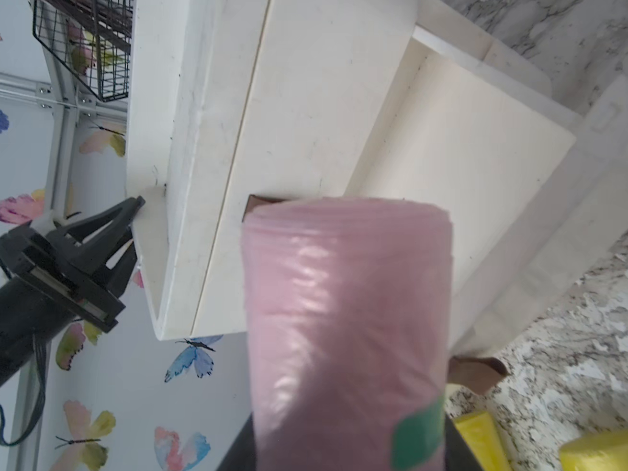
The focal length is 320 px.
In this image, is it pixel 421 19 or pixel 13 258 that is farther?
pixel 13 258

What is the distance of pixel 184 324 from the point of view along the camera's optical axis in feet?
0.809

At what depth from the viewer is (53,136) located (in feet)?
2.095

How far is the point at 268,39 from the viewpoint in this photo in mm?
149

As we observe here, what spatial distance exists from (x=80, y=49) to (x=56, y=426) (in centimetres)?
59.1

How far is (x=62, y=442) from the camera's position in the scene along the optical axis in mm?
578

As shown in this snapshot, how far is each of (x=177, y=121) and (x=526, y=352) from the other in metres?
0.336

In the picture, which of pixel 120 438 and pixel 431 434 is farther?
pixel 120 438

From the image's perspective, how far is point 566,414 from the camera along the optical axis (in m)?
0.225

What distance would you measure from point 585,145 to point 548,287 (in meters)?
0.068

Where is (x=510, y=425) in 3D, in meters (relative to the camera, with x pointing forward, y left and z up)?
(0.259, -0.166, -0.149)

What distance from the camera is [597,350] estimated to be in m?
0.210

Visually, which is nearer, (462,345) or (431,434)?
(431,434)

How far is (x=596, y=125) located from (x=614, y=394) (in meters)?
0.199

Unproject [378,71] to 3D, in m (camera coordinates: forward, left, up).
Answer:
(0.177, -0.037, 0.086)

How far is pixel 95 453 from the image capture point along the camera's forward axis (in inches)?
23.36

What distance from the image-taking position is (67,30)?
1.724 feet

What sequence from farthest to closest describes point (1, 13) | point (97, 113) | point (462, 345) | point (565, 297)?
point (97, 113), point (1, 13), point (565, 297), point (462, 345)

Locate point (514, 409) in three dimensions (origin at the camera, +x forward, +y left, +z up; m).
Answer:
(0.258, -0.168, -0.135)

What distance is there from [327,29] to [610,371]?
0.269 meters

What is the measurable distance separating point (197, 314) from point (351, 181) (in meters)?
0.145

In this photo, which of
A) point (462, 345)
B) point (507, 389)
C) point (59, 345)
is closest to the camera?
point (462, 345)

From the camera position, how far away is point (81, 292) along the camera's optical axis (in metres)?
0.295
